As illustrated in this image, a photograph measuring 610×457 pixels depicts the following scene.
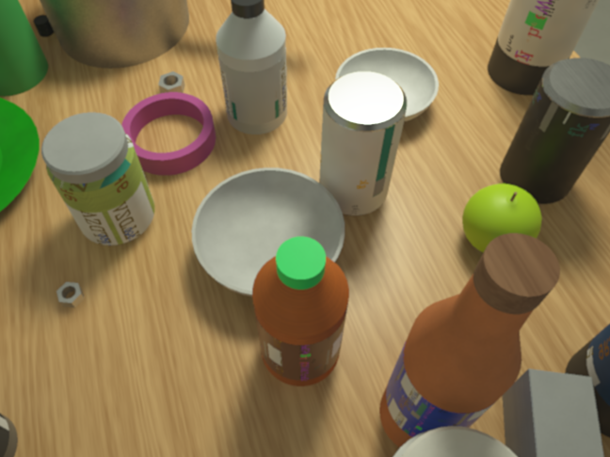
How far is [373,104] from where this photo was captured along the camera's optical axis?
438 millimetres

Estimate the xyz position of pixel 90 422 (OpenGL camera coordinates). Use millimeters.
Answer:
(-166, -151, -419)

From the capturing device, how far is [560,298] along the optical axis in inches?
19.06

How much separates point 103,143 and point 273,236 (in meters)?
0.170

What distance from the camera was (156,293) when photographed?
1.577 feet

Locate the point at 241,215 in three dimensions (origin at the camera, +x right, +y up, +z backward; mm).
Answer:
(-60, 12, -518)

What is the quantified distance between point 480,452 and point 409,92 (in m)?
0.419

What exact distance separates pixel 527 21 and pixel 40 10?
0.583m

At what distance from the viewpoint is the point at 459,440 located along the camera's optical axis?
11.33 inches

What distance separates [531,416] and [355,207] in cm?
22.3

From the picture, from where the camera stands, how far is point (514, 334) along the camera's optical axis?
26.4cm

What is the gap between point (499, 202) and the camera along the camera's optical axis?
0.468 meters

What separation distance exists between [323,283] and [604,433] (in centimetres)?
24.9

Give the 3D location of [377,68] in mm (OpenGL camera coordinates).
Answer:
(79, 178, -623)

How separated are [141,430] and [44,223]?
0.749ft

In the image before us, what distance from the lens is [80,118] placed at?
0.449 meters

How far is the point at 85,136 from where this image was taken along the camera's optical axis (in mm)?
438

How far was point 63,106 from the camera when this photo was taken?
0.607 m
